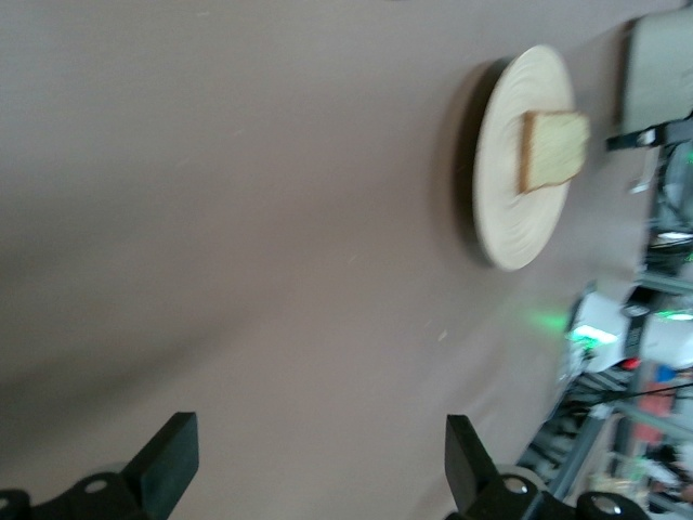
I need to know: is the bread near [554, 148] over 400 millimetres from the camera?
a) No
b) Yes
b
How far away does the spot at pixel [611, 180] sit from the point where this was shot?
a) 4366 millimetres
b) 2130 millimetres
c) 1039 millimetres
c
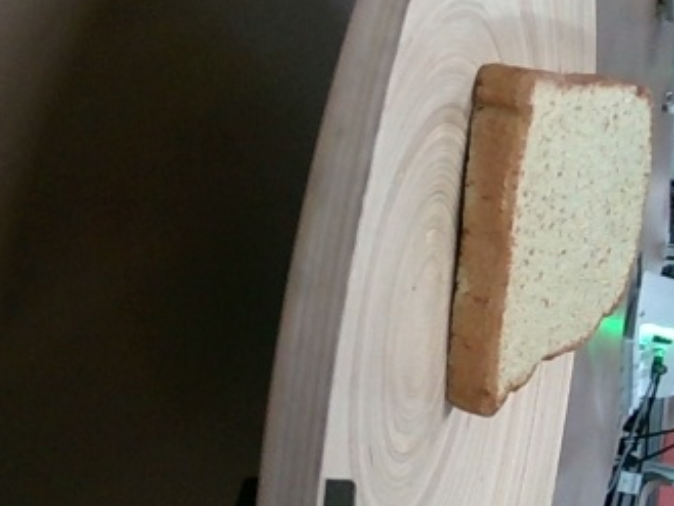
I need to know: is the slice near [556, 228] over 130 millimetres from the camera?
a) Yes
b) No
a
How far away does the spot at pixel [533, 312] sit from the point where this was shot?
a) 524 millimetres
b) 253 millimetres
b
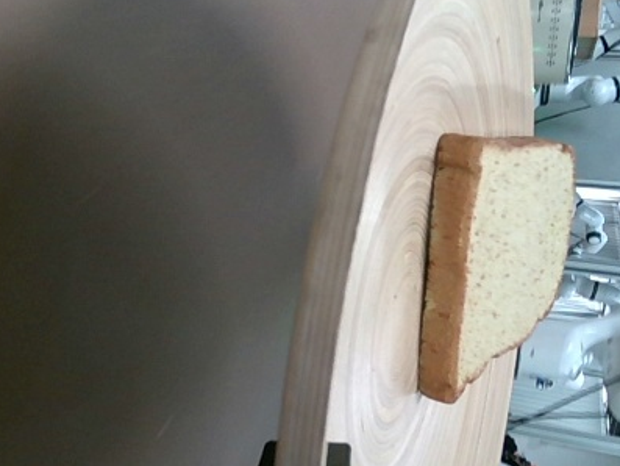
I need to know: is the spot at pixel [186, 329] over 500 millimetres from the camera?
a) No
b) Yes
a
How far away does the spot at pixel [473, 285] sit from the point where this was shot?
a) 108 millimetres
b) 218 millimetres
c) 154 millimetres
b
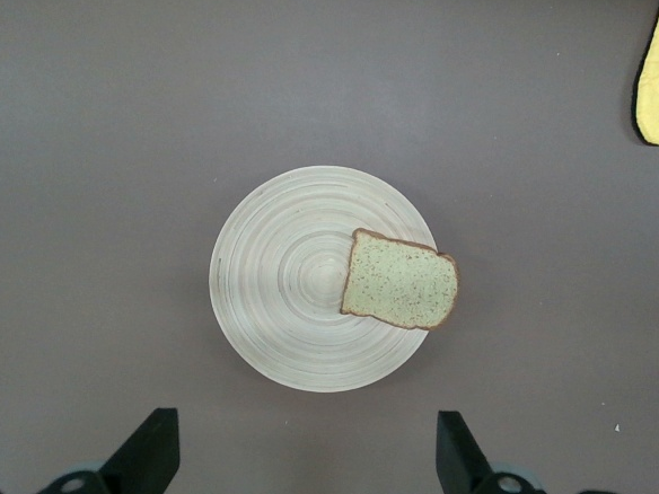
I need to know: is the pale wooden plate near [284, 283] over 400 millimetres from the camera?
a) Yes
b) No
a
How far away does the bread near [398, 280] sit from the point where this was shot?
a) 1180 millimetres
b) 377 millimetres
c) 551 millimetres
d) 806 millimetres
c
